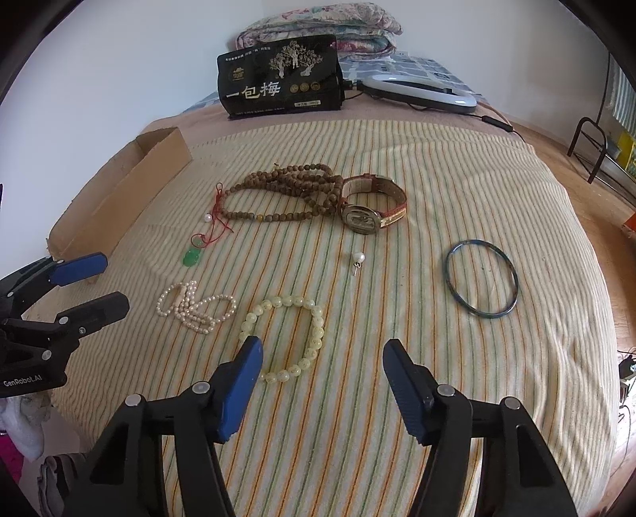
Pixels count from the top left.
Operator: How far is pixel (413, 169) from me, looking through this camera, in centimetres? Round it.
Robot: 23
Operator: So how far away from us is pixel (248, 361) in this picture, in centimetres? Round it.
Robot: 9
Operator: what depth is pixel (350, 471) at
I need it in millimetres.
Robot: 108
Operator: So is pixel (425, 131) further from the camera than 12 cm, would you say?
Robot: Yep
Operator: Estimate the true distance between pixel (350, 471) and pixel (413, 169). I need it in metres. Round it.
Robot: 0.27
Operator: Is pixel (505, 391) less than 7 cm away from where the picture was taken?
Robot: Nope
